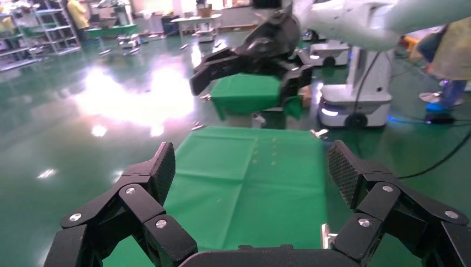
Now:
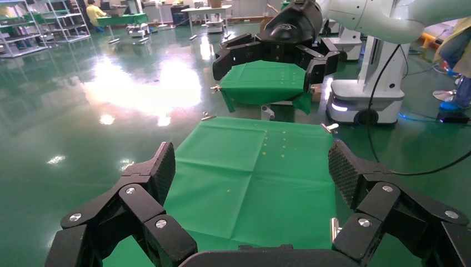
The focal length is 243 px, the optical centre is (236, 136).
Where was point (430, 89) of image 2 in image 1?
[416, 91]
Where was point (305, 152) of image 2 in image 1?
[295, 158]
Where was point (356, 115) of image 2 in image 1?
[346, 120]
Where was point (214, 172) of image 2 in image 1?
[205, 181]
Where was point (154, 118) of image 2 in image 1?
[146, 128]
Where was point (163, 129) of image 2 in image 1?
[155, 139]
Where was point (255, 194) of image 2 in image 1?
[247, 203]
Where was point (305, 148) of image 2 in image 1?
[295, 155]
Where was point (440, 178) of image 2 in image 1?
[429, 178]
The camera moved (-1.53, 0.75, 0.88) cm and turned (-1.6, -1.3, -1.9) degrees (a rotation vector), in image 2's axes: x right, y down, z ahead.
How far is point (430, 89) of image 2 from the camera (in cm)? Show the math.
In image 1: (416, 91)
Lens distortion: small
Corrected for the turn = (416, 91) rotated by (1.6, 1.3, 1.9) degrees = (427, 89)
Shift in x = 427 - 430 = -3 px, too small to triangulate
Estimated depth: about 268.2 cm
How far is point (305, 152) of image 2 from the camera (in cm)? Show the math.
In image 1: (295, 158)
Lens distortion: small
Corrected for the turn = (295, 158) rotated by (1.6, 1.3, 1.9) degrees = (300, 153)
Shift in x = 300 - 305 = -5 px, too small to triangulate
Estimated depth: about 89.1 cm
